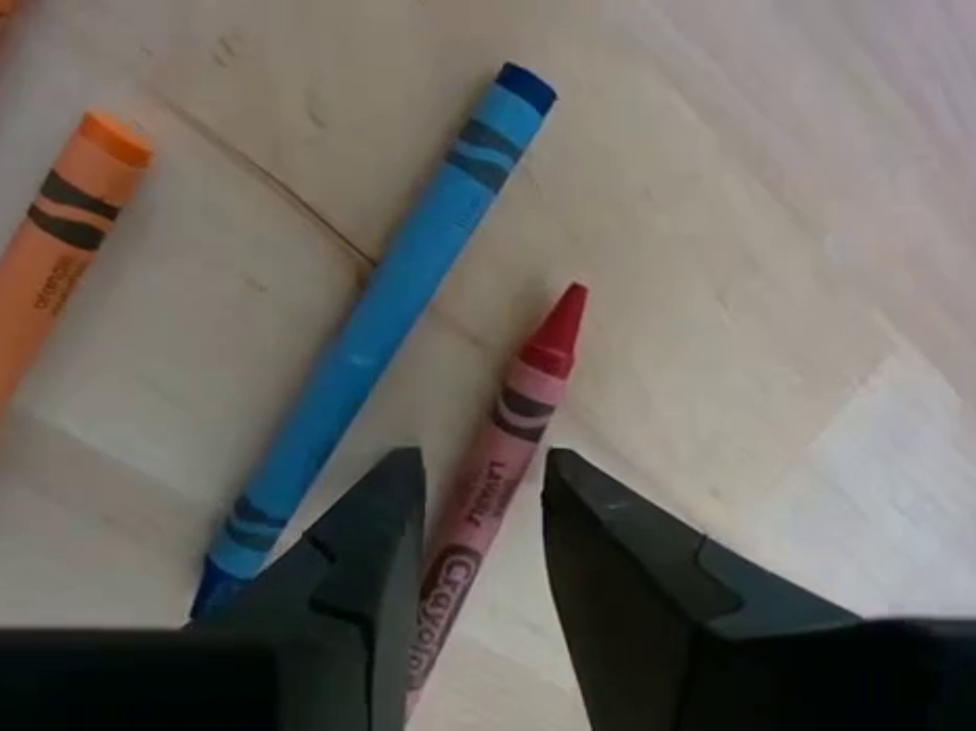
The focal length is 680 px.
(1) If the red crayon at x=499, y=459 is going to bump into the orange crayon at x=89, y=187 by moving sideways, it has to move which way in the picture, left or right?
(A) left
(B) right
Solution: A
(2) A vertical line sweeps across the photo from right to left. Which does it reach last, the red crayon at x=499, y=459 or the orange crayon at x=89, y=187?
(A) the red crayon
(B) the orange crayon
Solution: B
